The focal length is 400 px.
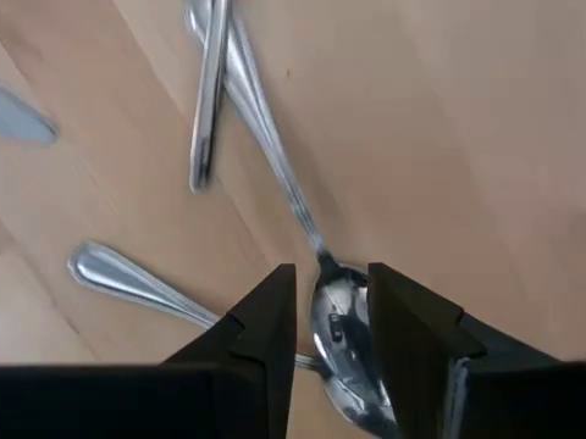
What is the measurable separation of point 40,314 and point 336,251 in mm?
138

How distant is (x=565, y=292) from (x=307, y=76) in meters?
0.147

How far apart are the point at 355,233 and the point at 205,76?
9.0cm

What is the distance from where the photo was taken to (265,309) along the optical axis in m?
0.077

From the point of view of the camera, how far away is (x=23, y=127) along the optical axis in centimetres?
16.5

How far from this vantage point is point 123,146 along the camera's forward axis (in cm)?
16.6

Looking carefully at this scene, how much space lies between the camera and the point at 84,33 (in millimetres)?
157

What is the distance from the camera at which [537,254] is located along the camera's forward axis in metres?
0.172

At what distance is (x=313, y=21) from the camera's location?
0.155 m

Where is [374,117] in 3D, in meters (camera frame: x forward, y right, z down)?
(0.162, 0.033, -0.042)

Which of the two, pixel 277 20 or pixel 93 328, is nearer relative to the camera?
pixel 277 20

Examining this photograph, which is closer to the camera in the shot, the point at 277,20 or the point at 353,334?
the point at 277,20

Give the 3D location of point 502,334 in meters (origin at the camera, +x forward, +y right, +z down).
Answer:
(0.067, 0.035, 0.020)

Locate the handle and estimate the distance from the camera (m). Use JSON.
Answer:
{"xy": [283, 170], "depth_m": 0.167}

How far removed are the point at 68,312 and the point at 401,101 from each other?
173mm

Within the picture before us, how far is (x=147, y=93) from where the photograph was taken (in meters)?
0.162

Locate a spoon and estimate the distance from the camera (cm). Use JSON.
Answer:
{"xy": [340, 335], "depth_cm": 17.9}

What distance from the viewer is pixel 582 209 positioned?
0.168 m
